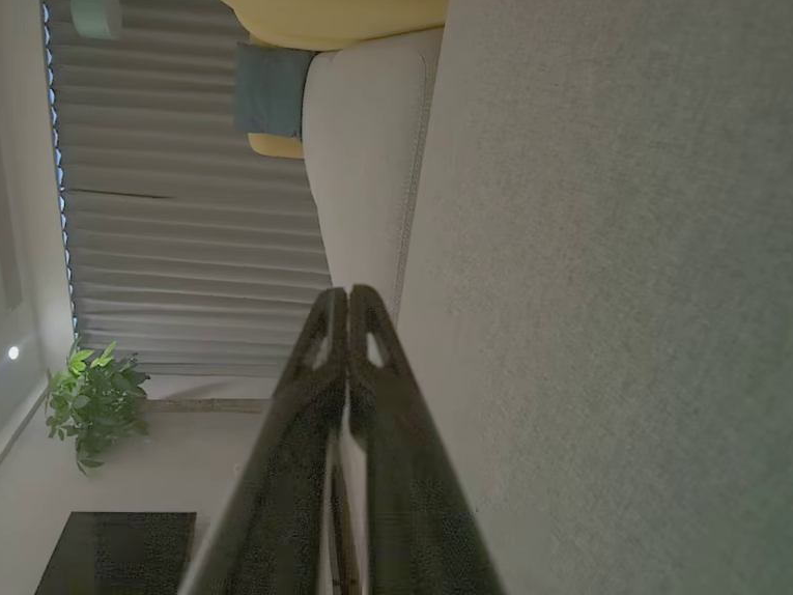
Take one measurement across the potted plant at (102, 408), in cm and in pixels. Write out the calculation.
Physical size ≈ 64.3 cm
Endpoints: (68, 360), (122, 437)
Size in pixels = √((122 - 68)² + (437 - 360)²) = 94 px
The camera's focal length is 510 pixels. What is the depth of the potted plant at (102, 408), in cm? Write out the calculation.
Distance = focal length × physical size / size in pixels = 510 × 64.3 / 94 = 348.9 cm
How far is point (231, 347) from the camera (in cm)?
429.0
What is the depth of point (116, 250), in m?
3.881
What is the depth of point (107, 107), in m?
3.541
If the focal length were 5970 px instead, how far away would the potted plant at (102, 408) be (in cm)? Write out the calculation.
Distance = focal length × physical size / size in pixels = 5970 × 64.3 / 94 = 4083.7 cm
